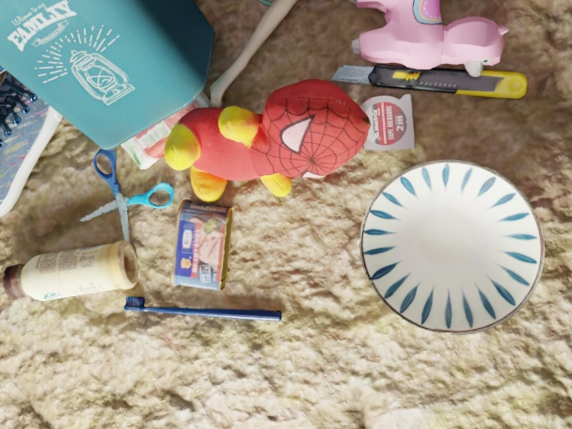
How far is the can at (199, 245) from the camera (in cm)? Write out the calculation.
Opposite edges: (206, 203), (199, 288)
Actual size parallel to the image plane ≈ 9.8 cm
Size in pixels = √((206 - 199)² + (288 - 203)²) = 85 px
Focal length ≈ 860 px
Depth = focal length × actual size / size in pixels = 860 × 9.8 / 85 = 99.2 cm
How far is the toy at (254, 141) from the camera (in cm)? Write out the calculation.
Opposite edges: (169, 166), (366, 114)
Actual size parallel to the image plane ≈ 22.1 cm
Size in pixels = √((366 - 169)² + (166 - 114)²) = 204 px
Depth = focal length × actual size / size in pixels = 860 × 22.1 / 204 = 93.2 cm
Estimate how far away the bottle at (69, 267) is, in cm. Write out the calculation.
Opposite edges: (3, 282), (137, 263)
Actual size parallel to the image plane ≈ 16.3 cm
Size in pixels = √((137 - 3)² + (282 - 263)²) = 135 px
Depth = focal length × actual size / size in pixels = 860 × 16.3 / 135 = 103.8 cm
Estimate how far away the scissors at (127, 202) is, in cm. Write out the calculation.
Opposite edges: (93, 156), (170, 204)
Actual size parallel to the image plane ≈ 11.0 cm
Size in pixels = √((170 - 93)² + (204 - 156)²) = 91 px
Depth = focal length × actual size / size in pixels = 860 × 11.0 / 91 = 104.0 cm
